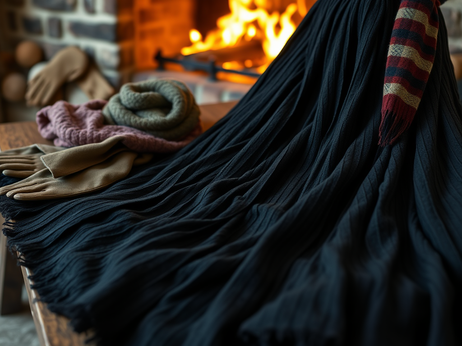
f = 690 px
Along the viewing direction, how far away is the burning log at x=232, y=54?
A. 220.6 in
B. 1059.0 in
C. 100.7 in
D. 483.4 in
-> C
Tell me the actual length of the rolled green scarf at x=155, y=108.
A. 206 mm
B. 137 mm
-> A
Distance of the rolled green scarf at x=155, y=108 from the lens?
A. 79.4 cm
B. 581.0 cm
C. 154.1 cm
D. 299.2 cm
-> C
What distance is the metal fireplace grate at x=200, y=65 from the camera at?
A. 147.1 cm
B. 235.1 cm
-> B
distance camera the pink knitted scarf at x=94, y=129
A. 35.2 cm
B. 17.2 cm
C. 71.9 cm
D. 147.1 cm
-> D
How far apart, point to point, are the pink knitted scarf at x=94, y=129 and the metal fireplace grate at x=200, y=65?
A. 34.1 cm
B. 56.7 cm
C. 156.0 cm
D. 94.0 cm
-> D
